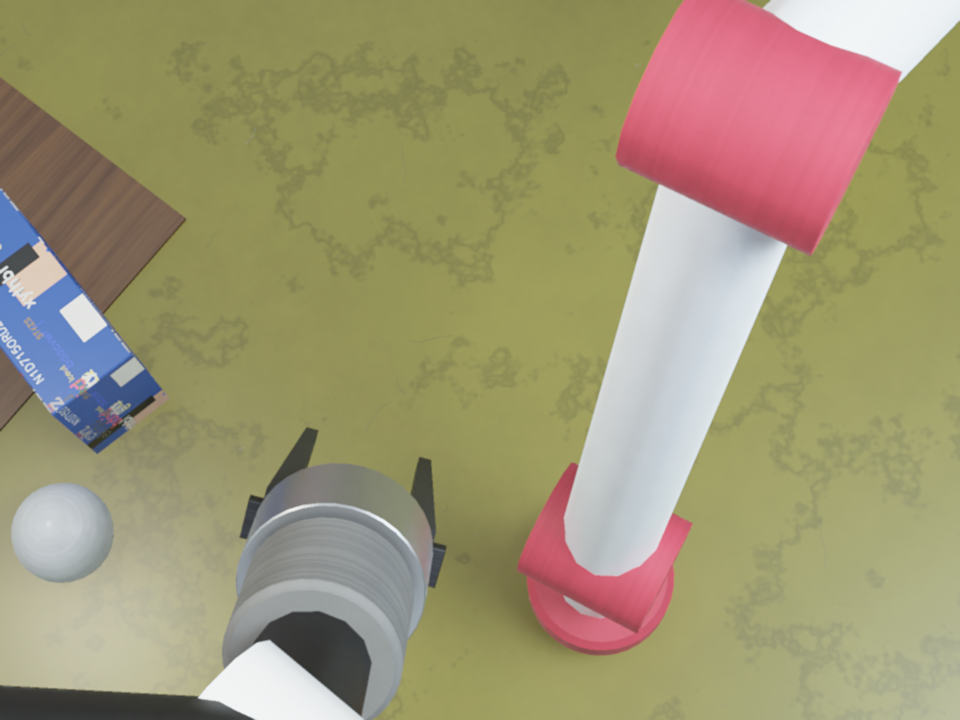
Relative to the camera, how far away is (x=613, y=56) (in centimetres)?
105.5

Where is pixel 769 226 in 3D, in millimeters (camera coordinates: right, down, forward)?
(89, -41, 513)

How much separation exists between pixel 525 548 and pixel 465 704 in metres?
0.162

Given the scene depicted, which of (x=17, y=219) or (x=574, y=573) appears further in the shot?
(x=17, y=219)

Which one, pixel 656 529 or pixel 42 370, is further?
pixel 42 370

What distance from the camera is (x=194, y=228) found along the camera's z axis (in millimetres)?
1035

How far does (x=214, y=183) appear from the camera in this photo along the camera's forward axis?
1.042m

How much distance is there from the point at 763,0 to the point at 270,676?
637mm

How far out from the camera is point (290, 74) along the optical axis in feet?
3.482

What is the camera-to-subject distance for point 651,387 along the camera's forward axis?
0.642m

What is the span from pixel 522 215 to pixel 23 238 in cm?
29.6

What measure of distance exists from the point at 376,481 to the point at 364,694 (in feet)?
0.386

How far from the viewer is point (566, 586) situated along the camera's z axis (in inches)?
32.52

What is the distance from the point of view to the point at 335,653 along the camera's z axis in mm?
630

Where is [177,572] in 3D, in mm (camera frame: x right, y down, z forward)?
(-176, 124, 975)

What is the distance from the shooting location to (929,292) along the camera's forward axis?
1.002 meters

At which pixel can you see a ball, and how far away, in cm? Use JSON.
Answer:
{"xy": [62, 532], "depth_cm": 92.8}

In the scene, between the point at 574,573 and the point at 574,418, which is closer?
the point at 574,573
